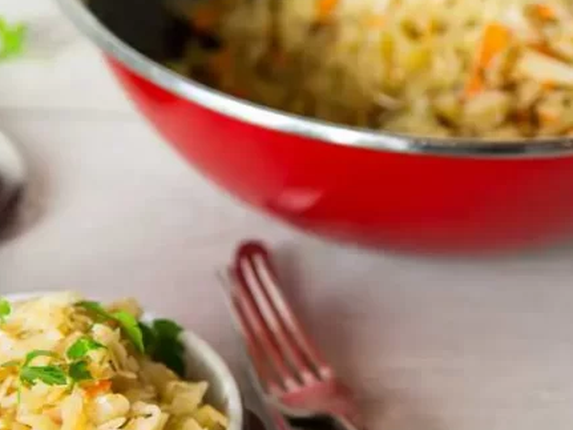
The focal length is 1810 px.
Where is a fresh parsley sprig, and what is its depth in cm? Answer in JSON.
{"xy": [145, 334], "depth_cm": 49.1}
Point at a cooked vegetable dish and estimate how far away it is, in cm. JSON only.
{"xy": [49, 412], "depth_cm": 45.9}
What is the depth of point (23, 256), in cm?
60.5
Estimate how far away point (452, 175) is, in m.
0.52
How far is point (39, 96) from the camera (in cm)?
69.9
